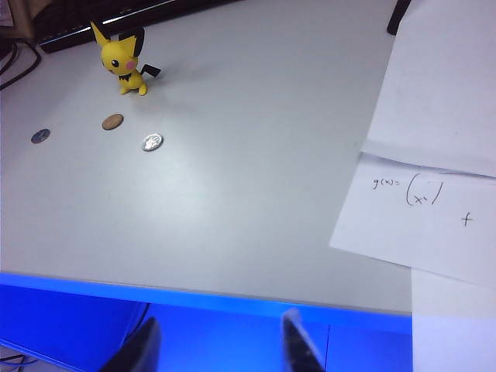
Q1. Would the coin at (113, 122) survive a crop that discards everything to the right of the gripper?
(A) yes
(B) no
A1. (A)

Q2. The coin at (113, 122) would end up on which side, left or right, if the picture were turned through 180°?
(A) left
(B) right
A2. (B)

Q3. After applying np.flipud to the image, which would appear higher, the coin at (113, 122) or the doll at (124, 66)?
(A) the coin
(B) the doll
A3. (A)

